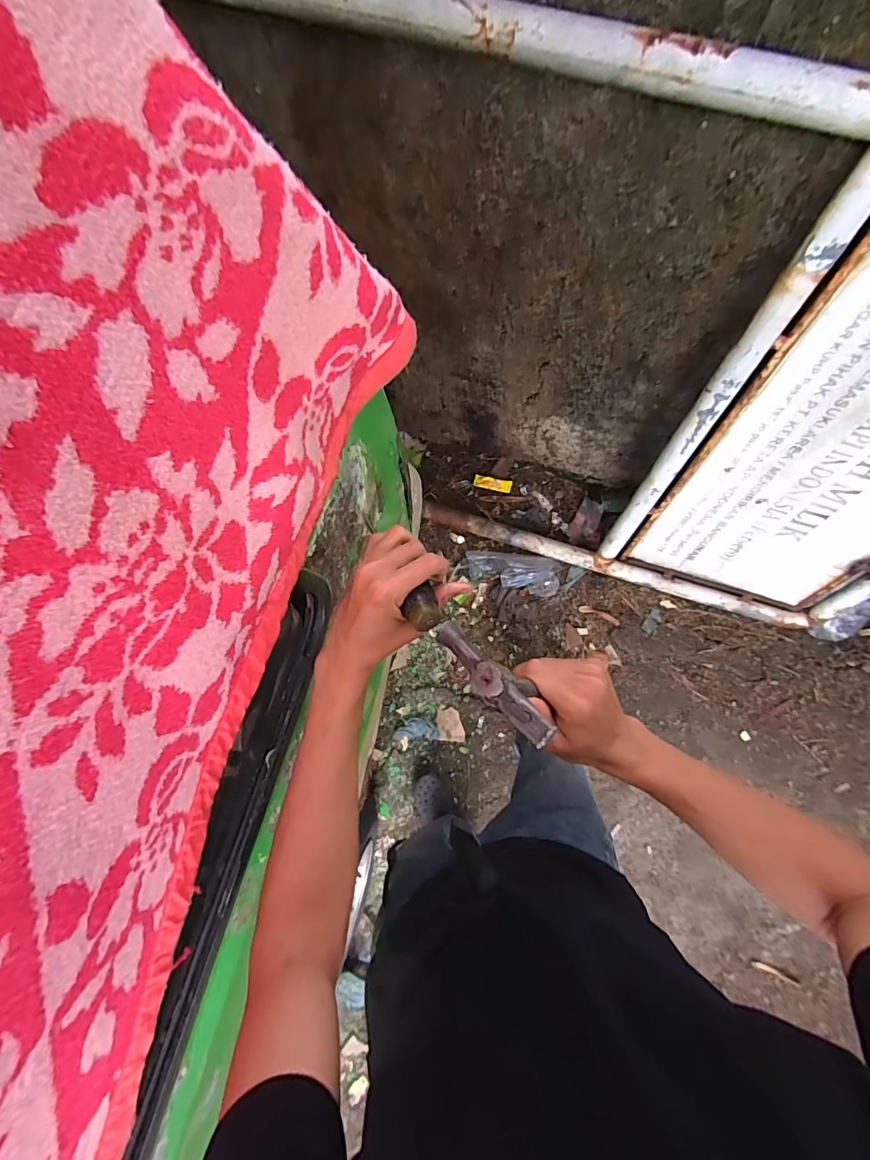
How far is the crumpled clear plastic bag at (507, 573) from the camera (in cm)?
147.5
